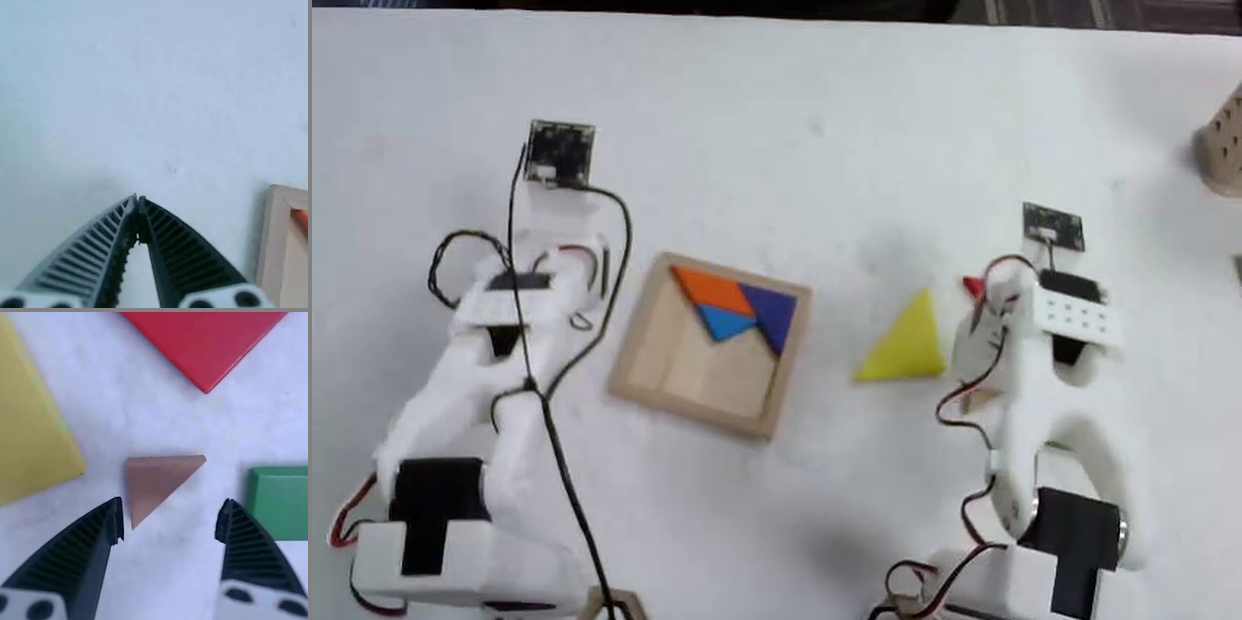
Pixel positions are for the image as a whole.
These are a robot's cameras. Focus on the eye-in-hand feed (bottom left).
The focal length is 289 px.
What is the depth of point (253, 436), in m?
0.12
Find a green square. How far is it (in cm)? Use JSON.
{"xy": [292, 502], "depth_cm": 12.5}
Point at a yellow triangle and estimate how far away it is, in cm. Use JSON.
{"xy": [17, 433], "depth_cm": 12.7}
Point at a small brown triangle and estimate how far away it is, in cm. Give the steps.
Pixel: (153, 480)
Edges: (135, 457), (170, 494)
Span in the image = √((170 − 135)² + (494 − 457)²) = 51 px
Physical span ≈ 2.3 cm
Depth = focal length × physical span / span in the image = 289 × 2.3 / 51 = 13.0 cm
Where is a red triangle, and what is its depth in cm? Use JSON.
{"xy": [207, 337], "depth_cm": 10.3}
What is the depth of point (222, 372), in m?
0.11
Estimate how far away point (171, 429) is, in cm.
12.3
